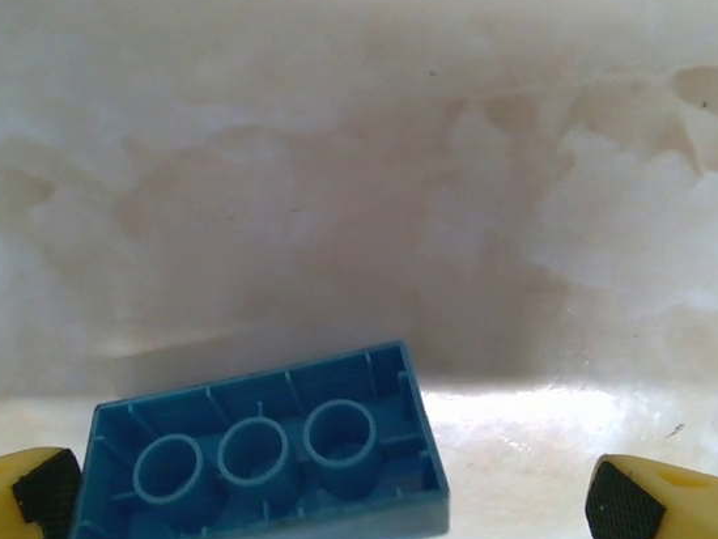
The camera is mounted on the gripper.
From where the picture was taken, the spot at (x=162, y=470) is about 9 cm away.
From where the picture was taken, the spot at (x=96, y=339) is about 11 cm away.
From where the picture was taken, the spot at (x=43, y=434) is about 11 cm away.
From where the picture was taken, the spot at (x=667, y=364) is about 12 cm away.
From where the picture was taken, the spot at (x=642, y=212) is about 11 cm away.
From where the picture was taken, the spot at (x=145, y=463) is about 9 cm away.
